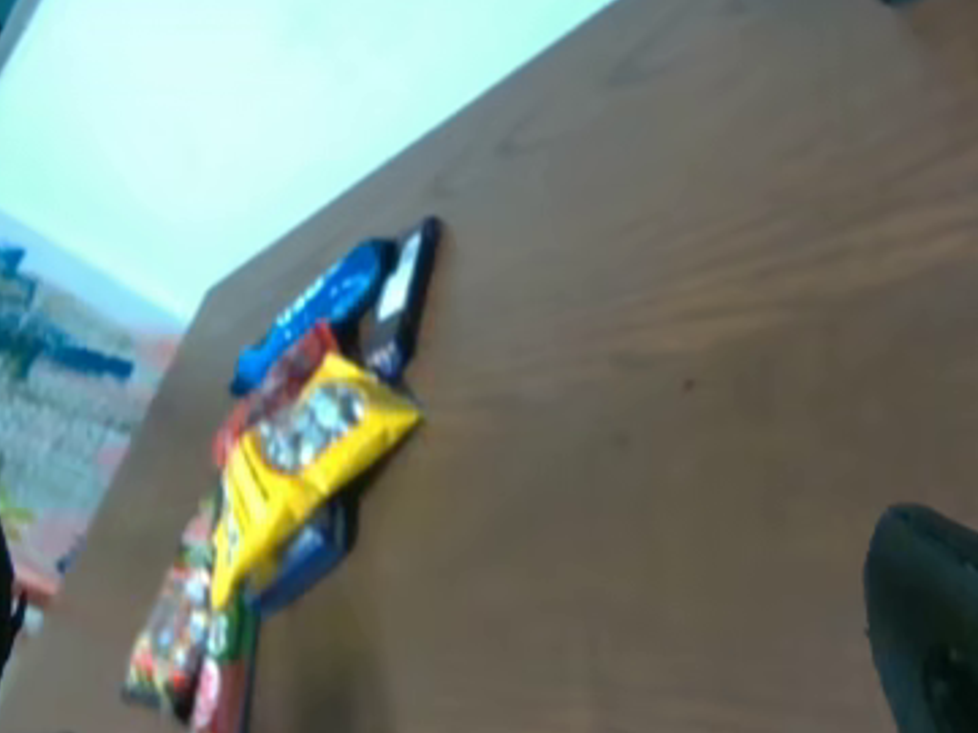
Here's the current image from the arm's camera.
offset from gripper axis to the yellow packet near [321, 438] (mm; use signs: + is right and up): (-64, -246)
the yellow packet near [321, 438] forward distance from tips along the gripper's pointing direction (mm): 358
